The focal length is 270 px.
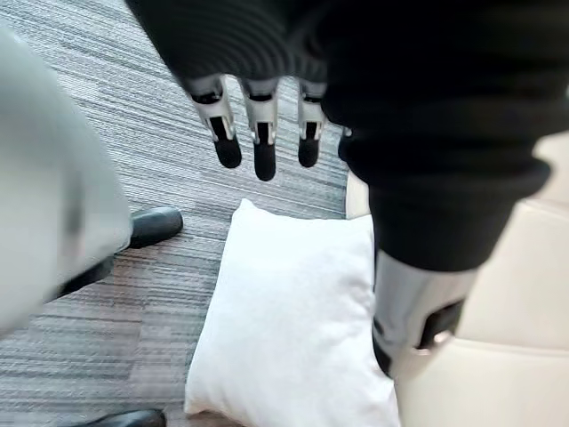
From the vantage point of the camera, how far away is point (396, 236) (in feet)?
0.201

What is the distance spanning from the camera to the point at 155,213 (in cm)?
51.6

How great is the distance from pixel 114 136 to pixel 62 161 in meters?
0.423

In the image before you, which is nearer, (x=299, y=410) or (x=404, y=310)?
(x=404, y=310)

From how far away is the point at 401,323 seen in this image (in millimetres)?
72

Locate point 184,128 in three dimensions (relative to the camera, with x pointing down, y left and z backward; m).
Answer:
(-0.201, 0.237, -0.589)

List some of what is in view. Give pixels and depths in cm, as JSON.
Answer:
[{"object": "white cushion", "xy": [284, 328], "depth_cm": 37.5}]

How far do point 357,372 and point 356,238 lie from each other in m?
0.166

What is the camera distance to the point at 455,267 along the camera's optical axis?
58 millimetres

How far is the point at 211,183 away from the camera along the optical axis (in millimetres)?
588

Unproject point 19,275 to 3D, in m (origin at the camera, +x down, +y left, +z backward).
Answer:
(0.036, 0.177, -0.171)

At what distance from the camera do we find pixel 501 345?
30.5 cm

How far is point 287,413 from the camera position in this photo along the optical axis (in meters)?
0.336

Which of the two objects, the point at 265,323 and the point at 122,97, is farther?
the point at 122,97

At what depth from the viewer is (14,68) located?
0.149m

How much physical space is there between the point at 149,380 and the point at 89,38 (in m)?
0.685

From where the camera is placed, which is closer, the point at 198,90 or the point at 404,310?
the point at 404,310

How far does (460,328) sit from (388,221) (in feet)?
1.135
